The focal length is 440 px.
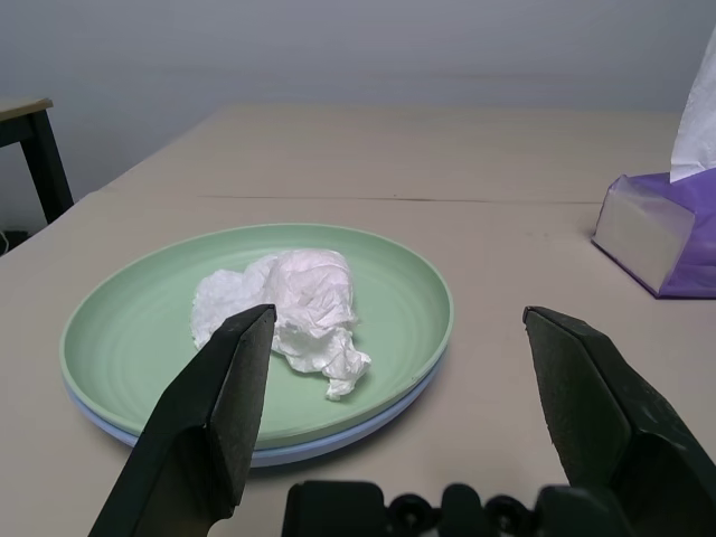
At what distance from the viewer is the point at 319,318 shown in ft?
0.677

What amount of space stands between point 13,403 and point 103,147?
1468 millimetres

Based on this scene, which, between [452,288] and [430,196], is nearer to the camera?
[452,288]

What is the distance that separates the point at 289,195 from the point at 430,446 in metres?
0.327

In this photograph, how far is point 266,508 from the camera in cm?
16.0

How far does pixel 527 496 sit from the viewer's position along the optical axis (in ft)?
0.547

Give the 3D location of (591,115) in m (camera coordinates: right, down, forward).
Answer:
(0.491, -0.328, 0.918)

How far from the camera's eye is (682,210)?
10.90 inches

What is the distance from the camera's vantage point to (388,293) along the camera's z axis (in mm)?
258

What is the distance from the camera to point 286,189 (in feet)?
1.542

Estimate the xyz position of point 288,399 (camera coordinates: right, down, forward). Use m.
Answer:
(-0.031, 0.057, 0.194)

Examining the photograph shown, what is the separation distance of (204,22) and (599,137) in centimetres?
110.1

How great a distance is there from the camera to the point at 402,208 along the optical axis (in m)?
0.426

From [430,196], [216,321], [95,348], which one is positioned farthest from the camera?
[430,196]

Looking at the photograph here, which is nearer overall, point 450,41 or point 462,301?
point 462,301

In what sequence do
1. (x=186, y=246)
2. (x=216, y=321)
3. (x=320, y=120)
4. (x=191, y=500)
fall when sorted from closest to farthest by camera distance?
(x=191, y=500) < (x=216, y=321) < (x=186, y=246) < (x=320, y=120)

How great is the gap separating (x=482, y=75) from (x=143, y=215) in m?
1.201

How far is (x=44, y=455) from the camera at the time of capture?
177mm

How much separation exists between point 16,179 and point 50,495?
1.729 m

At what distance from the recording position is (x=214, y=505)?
8.1 cm

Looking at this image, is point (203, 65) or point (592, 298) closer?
point (592, 298)

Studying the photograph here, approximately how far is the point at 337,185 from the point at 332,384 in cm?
32.9

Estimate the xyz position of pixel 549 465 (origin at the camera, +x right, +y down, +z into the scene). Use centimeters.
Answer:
(7.9, 8.0, 17.9)
